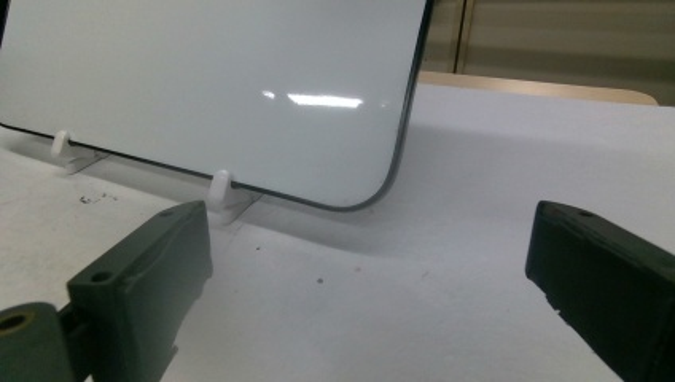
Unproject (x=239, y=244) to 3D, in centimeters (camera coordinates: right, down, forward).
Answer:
(-6.1, 3.3, 21.5)

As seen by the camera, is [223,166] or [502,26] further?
[502,26]

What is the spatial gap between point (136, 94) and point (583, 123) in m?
0.373

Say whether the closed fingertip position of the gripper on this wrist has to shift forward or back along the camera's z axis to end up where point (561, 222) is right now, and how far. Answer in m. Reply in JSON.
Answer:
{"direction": "back", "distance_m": 0.032}

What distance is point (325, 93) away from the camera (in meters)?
0.202

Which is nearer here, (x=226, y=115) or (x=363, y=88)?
(x=363, y=88)

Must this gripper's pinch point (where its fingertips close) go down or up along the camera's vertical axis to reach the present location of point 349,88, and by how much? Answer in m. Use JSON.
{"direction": "up", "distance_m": 0.065}

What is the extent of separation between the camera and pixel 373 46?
19.4 centimetres

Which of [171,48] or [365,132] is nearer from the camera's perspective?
[365,132]

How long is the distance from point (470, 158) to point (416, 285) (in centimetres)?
13.6

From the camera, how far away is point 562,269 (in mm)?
80

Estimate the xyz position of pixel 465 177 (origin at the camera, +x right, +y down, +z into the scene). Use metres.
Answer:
(0.096, -0.010, 0.257)

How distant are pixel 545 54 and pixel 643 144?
1.179m

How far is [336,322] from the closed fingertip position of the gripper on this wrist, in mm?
83

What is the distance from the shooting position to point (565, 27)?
117.1 cm

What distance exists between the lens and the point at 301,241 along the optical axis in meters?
0.214

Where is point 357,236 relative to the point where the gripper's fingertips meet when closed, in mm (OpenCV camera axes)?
(4, 22, 103)

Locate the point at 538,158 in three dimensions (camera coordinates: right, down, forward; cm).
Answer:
(15.8, -2.5, 27.0)

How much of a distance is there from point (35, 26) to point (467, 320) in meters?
0.419

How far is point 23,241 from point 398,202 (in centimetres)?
25.3

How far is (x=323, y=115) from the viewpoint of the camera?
201mm

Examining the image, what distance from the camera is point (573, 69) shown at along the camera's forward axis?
1231 mm

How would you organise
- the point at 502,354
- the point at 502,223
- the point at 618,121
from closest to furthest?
the point at 502,354 < the point at 502,223 < the point at 618,121

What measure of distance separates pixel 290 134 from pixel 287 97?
23mm

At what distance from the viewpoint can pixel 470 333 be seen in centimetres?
16.1

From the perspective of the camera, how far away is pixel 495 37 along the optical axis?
1.268 meters

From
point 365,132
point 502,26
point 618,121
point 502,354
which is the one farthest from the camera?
point 502,26
